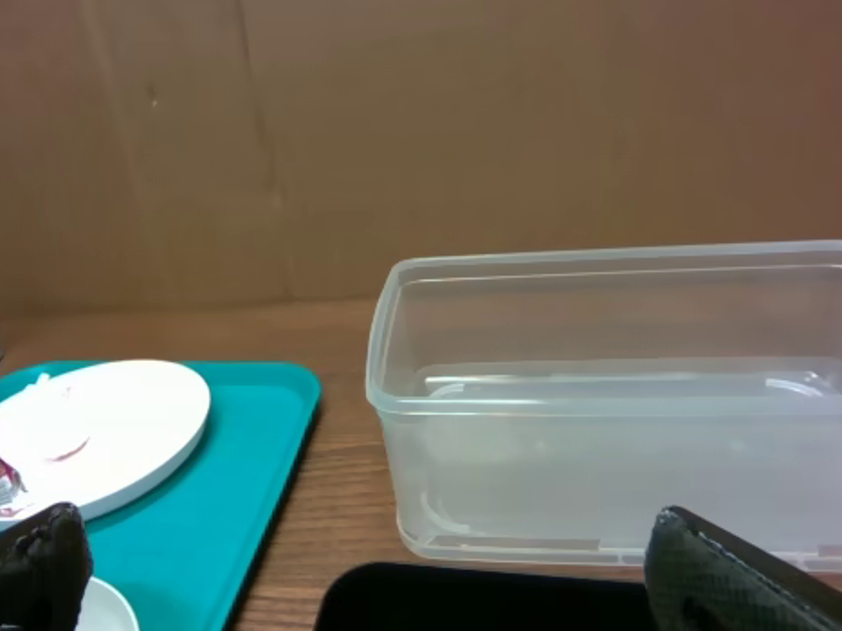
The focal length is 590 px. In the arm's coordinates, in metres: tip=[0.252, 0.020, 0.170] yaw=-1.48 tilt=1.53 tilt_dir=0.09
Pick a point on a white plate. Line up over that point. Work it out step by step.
White plate: pixel (136, 404)
Where the gripper would land: below the picture
Gap right in the picture ≈ -0.203 m
Gap up in the picture ≈ 0.320 m
Picture right, in the arm's axes = (cos(yaw), sin(yaw)) = (cos(-1.48), sin(-1.48)) = (0.091, -0.996)
Picture up, in the arm's axes = (-sin(yaw), cos(yaw)) = (0.996, 0.091)
Move = gap right × picture right + gap up × picture up = -0.203 × (0.091, -0.996) + 0.320 × (0.996, 0.091) = (0.300, 0.231) m
New position = tip + move = (0.252, 0.020) + (0.300, 0.231) = (0.552, 0.251) m
Distance to move = √(0.300² + 0.231²) = 0.379 m
Lined up to begin with (within 0.02 m)? 0.379 ≥ 0.02, so no
